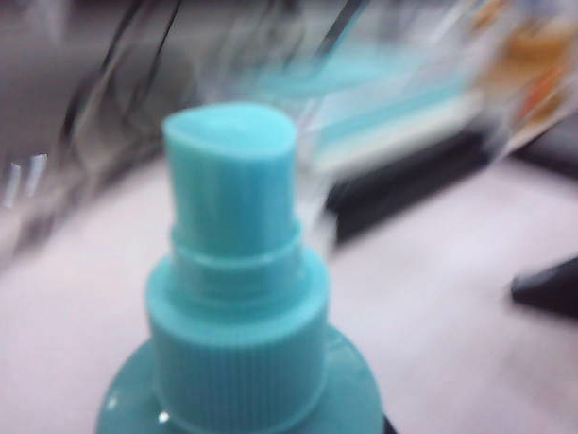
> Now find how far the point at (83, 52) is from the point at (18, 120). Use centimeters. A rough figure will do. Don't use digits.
Eight centimetres
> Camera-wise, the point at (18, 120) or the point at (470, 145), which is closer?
The point at (18, 120)
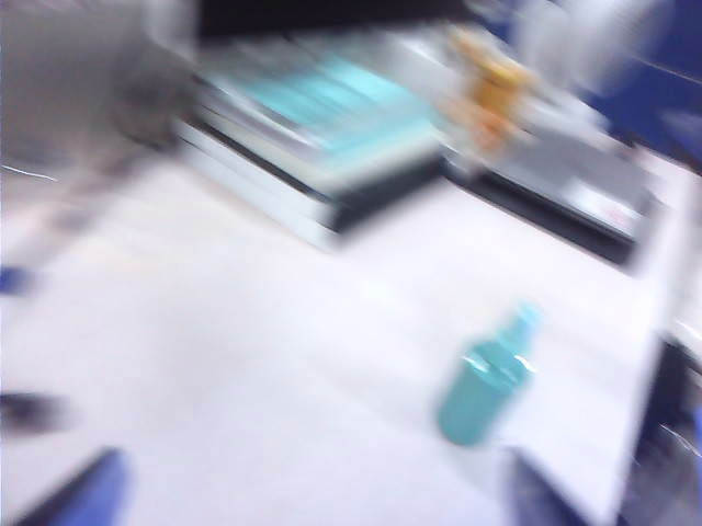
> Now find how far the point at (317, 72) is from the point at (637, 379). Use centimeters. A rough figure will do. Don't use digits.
Fifty-one centimetres
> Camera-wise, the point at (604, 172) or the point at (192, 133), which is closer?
The point at (192, 133)
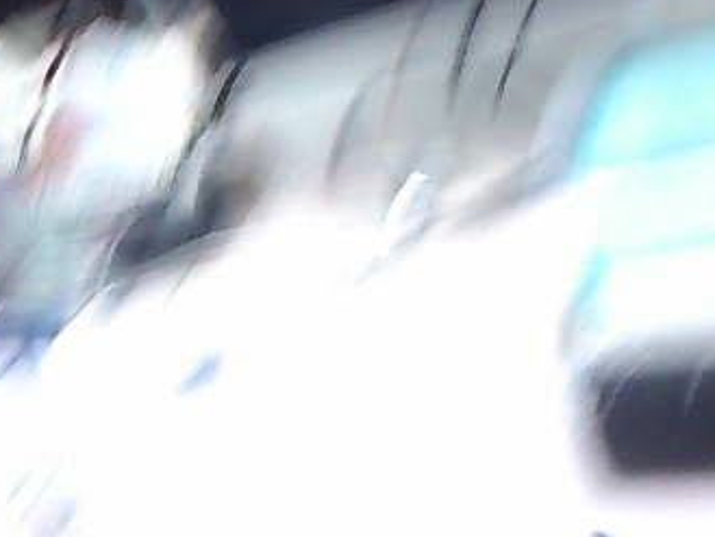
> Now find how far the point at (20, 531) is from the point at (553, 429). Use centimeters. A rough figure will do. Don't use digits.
Thirty centimetres
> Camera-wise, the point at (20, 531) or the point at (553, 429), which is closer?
The point at (553, 429)
